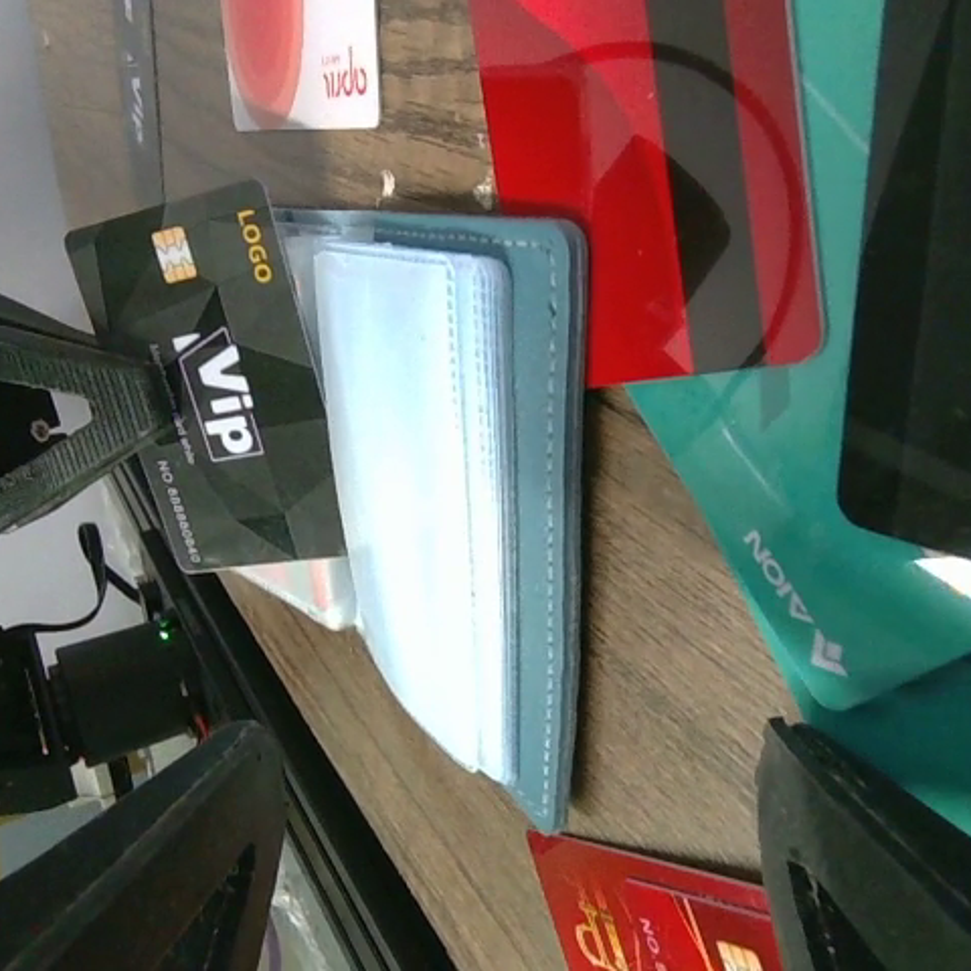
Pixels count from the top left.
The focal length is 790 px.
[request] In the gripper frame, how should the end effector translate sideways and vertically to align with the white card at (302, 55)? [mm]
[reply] left: 47 mm, then up: 84 mm
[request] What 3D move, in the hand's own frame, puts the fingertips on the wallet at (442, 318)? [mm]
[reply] left: 13 mm, then up: 43 mm, then forward: 51 mm
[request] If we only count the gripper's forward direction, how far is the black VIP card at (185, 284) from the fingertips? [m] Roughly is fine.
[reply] about 0.10 m
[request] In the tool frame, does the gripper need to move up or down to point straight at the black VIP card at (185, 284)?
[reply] up
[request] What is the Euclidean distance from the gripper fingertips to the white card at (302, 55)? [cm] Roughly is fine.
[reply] about 15 cm
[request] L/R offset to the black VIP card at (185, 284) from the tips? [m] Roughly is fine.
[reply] left: 0.07 m
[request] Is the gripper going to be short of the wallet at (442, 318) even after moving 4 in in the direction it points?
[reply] no
